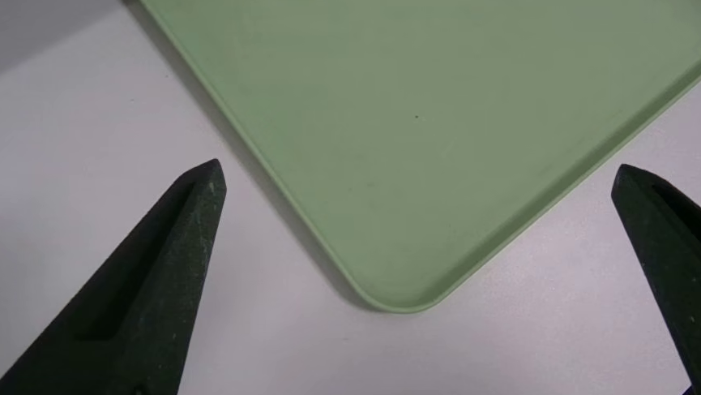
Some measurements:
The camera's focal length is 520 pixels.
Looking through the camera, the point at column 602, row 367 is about 11.6 in away.
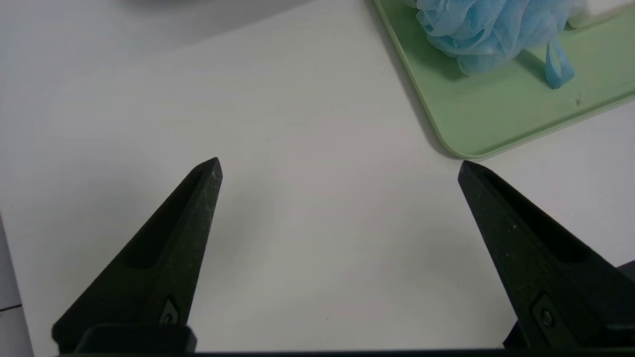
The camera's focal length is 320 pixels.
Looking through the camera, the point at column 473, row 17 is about 10.4 in away.
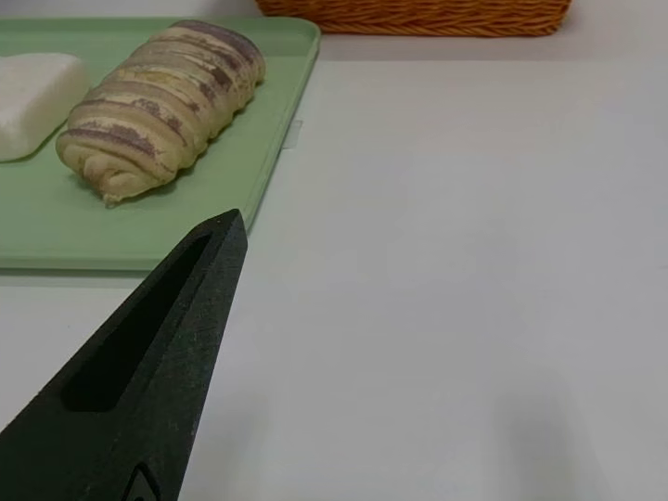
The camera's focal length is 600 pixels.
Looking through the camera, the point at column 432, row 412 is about 8.3 in away.
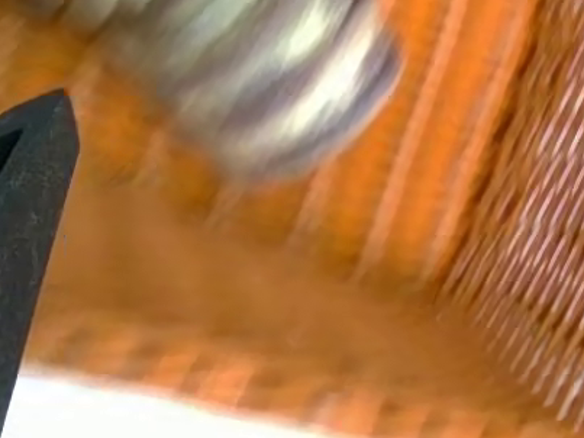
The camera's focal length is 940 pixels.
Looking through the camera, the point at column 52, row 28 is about 9.8 in away.
